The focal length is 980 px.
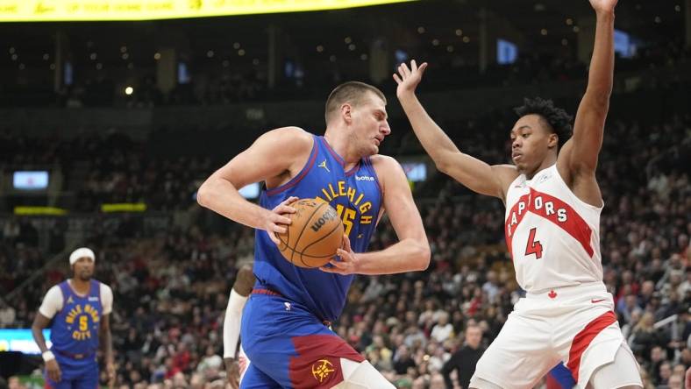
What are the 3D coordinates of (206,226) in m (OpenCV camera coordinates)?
(-4.21, 0.97, 29.69)

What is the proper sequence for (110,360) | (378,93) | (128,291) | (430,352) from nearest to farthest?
(378,93), (110,360), (430,352), (128,291)

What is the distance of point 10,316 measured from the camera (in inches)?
930

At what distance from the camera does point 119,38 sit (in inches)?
1469

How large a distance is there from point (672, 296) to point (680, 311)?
1.03 m

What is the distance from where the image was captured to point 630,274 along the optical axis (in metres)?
15.7

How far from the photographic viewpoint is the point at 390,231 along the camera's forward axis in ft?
80.7

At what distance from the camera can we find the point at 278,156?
15.6 feet

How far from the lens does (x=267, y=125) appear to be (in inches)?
1303

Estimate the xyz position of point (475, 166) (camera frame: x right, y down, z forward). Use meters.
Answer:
(0.85, -0.19, 6.39)

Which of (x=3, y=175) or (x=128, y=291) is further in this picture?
(x=3, y=175)

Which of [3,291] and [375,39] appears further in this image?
[375,39]

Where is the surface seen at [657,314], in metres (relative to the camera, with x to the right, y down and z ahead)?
(4.31, 1.65, 13.55)

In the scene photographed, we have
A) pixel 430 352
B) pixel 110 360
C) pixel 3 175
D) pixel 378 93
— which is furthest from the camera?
pixel 3 175

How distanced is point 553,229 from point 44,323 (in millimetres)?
6663

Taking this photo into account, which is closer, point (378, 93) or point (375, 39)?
point (378, 93)

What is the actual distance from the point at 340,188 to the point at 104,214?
27140 millimetres

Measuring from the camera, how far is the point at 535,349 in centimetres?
557

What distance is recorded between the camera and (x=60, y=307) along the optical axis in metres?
10.5

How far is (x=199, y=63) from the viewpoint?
1602 inches

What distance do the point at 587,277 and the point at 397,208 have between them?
1353 millimetres

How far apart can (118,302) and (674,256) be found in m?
14.6

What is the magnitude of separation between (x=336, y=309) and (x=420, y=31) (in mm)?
31820
